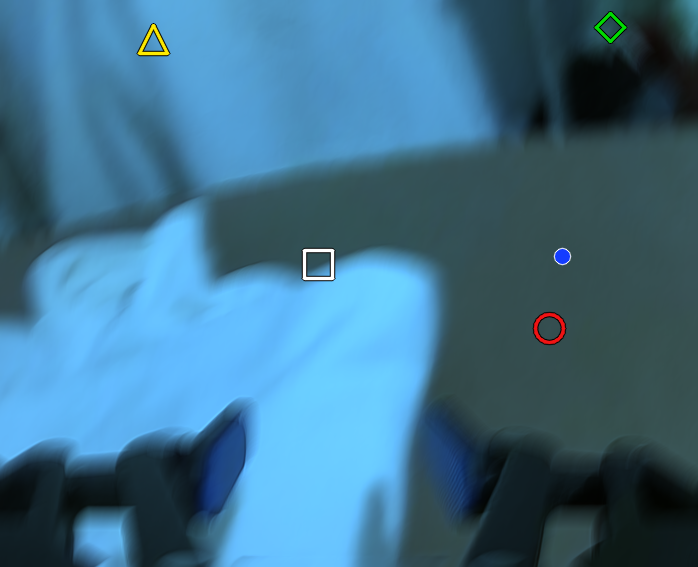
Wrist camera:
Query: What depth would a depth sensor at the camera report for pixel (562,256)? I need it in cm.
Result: 35.3 cm
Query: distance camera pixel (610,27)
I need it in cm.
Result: 79.0 cm
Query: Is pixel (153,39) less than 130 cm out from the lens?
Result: Yes
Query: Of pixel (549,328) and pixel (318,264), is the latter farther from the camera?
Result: Yes
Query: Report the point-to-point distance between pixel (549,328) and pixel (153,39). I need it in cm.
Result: 77.5 cm
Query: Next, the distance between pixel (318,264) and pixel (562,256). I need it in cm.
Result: 19.1 cm
